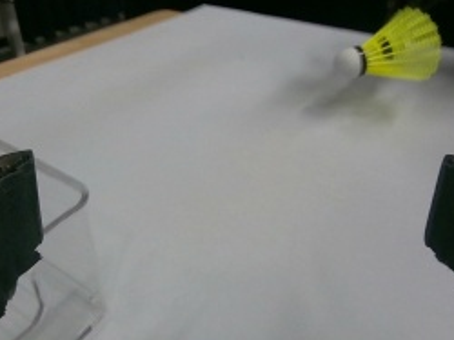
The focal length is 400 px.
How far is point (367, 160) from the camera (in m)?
0.323
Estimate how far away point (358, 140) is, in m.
0.348
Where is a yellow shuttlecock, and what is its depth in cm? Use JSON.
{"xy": [398, 55], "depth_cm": 34.7}
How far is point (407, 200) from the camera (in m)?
0.283
